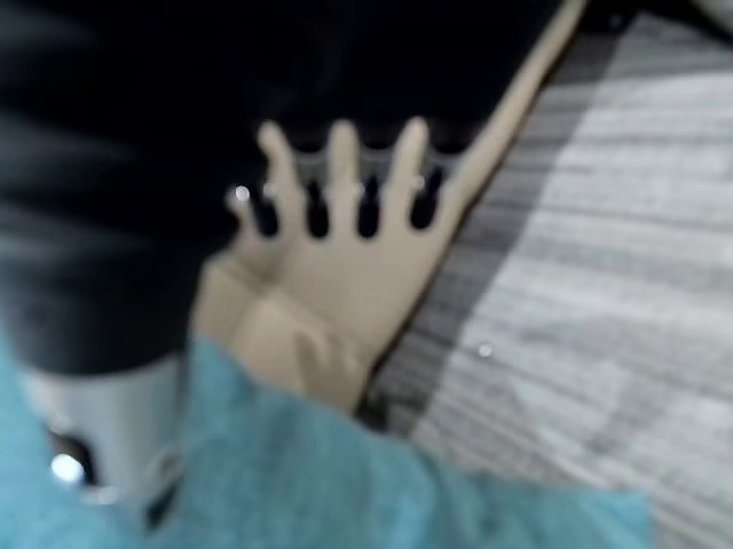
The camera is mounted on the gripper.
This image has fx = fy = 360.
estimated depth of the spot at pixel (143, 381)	0.066 m
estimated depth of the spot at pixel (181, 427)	0.088 m
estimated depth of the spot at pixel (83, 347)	0.061 m
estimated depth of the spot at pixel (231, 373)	0.155 m
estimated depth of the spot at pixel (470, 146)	0.104 m
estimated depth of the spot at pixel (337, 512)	0.132 m
